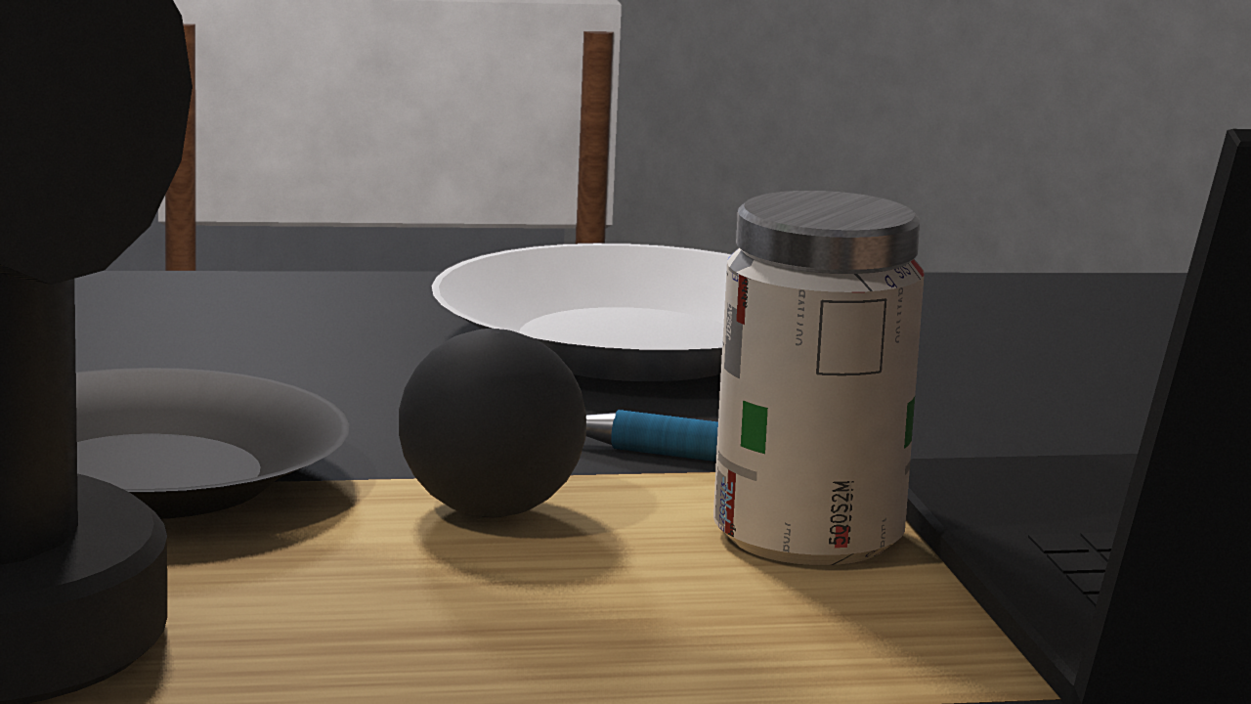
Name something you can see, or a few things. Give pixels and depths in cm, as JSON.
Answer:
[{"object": "jar", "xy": [818, 376], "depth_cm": 92.0}, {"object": "plate", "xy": [198, 434], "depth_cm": 103.9}]

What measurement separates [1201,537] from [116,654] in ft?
1.053

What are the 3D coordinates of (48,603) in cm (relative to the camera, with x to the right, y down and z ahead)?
(-16.7, 7.3, 79.7)

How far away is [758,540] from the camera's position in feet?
3.091

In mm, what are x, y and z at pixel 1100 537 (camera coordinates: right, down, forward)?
(164, 64, 946)

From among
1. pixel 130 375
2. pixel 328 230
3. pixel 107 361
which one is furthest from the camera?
pixel 328 230

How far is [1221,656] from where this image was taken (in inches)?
32.17

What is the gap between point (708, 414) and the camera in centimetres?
110.7

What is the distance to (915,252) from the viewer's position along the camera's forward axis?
0.931m

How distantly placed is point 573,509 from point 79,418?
0.642ft

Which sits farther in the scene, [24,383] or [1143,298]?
[1143,298]

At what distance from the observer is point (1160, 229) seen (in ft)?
13.936

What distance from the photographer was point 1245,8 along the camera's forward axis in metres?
4.091

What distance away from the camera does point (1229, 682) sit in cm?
82.4

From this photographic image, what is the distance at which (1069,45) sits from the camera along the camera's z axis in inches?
168.47

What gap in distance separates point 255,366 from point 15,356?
34.5 cm

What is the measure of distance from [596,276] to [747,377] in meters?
0.332

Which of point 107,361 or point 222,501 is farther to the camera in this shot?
point 107,361
